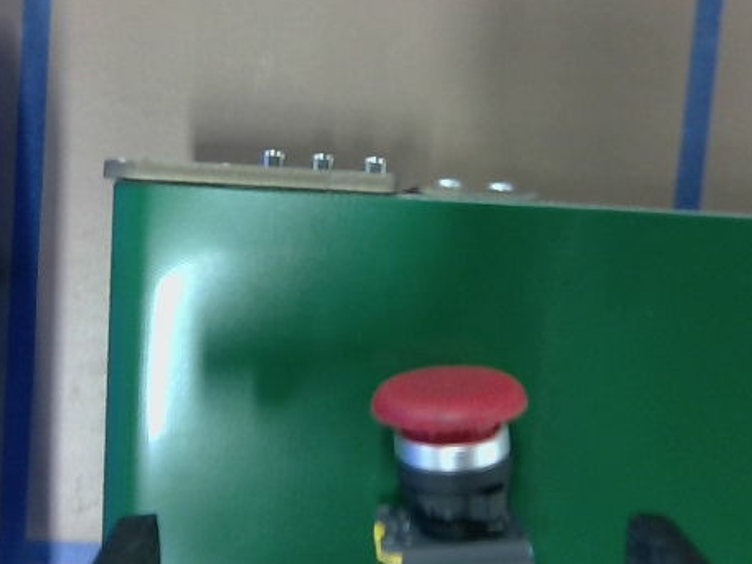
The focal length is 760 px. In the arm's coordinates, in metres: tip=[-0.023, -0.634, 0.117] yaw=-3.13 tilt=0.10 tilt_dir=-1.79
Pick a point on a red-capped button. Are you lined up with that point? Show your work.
Red-capped button: at (444, 404)
Where the gripper would land: (381, 454)
Offset right in the picture ≈ 0.017 m
Offset up in the picture ≈ 0.015 m
Picture right, in the arm's axes = (cos(yaw), sin(yaw)) = (cos(-3.13), sin(-3.13)) = (-1.000, -0.012)
Picture up, in the arm's axes = (-sin(yaw), cos(yaw)) = (0.012, -1.000)
Move = offset right * picture right + offset up * picture up = 0.017 * (-1.000, -0.012) + 0.015 * (0.012, -1.000) = (-0.017, -0.015) m
Goal = tip + move = (-0.023, -0.634) + (-0.017, -0.015) = (-0.040, -0.649) m
Length of the move = sqrt((-0.017)^2 + (-0.015)^2) = 0.023 m
Lined up (within 0.02 m)? 0.023 >= 0.02, so no
